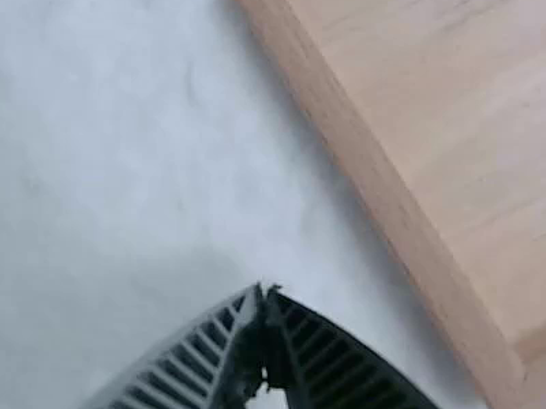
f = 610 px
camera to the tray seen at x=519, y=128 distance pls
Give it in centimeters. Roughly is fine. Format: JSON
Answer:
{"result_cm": 14}
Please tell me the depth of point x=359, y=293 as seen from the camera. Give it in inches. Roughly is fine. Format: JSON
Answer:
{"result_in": 5}
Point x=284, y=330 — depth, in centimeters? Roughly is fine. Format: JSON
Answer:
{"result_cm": 11}
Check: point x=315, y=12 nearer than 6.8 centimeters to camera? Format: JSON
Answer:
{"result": false}
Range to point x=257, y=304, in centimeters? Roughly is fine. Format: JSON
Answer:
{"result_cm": 12}
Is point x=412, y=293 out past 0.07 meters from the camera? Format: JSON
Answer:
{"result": true}
